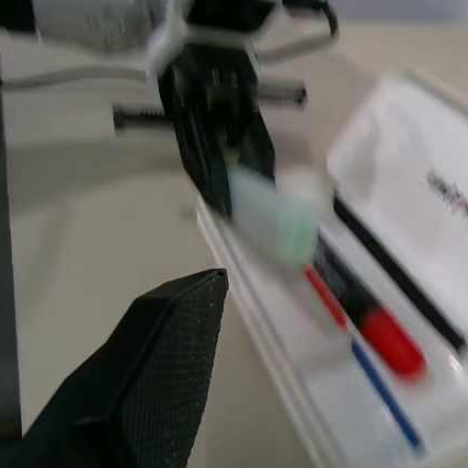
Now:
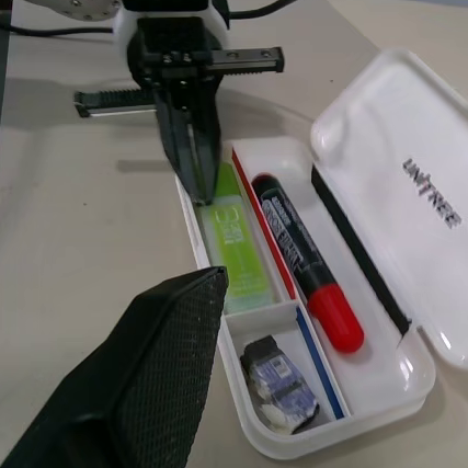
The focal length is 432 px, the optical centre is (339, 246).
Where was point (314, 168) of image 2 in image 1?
[335, 195]
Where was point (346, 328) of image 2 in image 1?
[403, 354]
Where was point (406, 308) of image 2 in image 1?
[459, 327]
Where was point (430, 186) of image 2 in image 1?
[459, 196]
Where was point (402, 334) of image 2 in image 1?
[461, 355]
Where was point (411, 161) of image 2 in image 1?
[434, 172]
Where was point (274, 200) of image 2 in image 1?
hidden
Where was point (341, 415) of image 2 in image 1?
[419, 446]
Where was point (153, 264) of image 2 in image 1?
hidden
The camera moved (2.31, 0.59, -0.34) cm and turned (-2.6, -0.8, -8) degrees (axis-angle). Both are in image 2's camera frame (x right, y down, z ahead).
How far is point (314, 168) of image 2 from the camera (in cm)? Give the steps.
Same point in image 1: (335, 195)
Lens distortion: small
Corrected for the turn = (335, 195) rotated by (2.6, 0.8, 8) degrees = (350, 175)
Disparity in x = 350 - 314 = 36 px
Pixels from centre = 350 - 339 = 11 px
Depth = (focal length * move right - pixels from centre * move ahead) / disparity = (432 * 2.31 - 11 * (-0.34)) / 36 = (997.92 - (-3.74)) / 36 = 1001.66 / 36 = 27.8 cm
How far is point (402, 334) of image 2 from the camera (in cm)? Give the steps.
Same point in image 1: (461, 355)
Lens distortion: small
Corrected for the turn = (461, 355) rotated by (2.6, 0.8, 8) degrees = (451, 351)
Disparity in x = 451 - 402 = 49 px
Pixels from centre = 451 - 339 = 112 px
Depth = (focal length * move right - pixels from centre * move ahead) / disparity = (432 * 2.31 - 112 * (-0.34)) / 49 = (997.92 - (-38.08)) / 49 = 1036 / 49 = 21.1 cm
